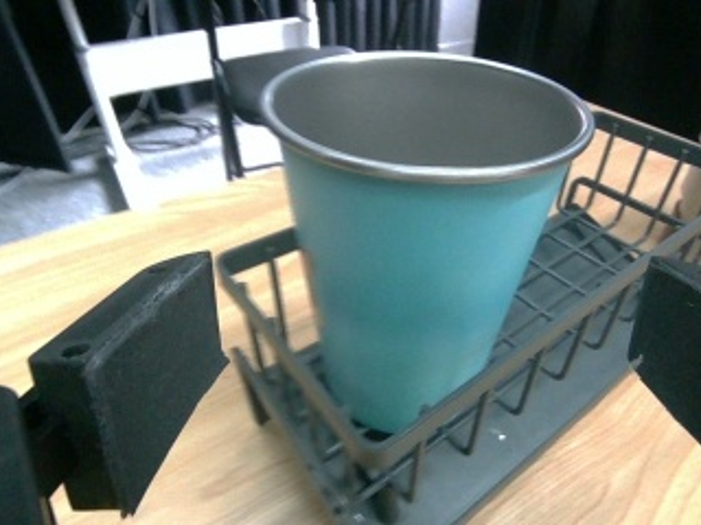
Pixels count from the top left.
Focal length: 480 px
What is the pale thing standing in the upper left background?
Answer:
It looks like a white chair frame, standing on the floor beyond the table.
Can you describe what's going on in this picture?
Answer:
A teal metal cup sits in a dark wire rack on a wooden table, with the black fingers of a gripper on either side of it. Behind the table are chairs, some cables on a grey floor and dark curtains.
Tell me how far into the scene the point at (452, 324) sits, measured from the camera. Give it in cm.
Answer:
13.0cm
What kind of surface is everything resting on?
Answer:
It's a table with a light wood-grain top.
Is the teal cup located at (426, 235) in front of the point at (139, 42), as seen from the camera?
Answer:
yes
How far is the point at (316, 178) from where the picture was taken? Give it in cm.
Answer:
10.7cm
